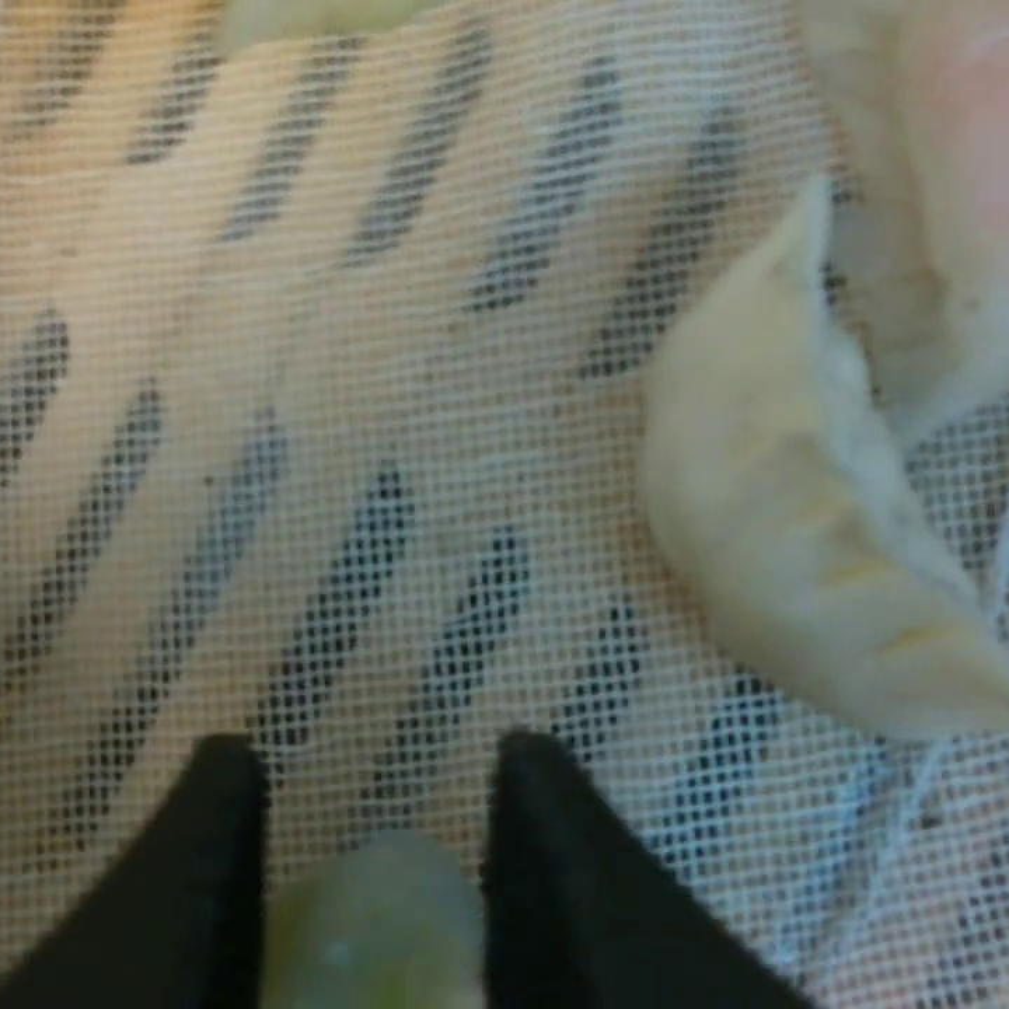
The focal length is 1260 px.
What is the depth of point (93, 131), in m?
0.135
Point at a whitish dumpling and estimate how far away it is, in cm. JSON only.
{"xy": [812, 562], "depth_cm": 10.9}
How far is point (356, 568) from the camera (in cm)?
12.5
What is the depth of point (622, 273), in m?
0.127
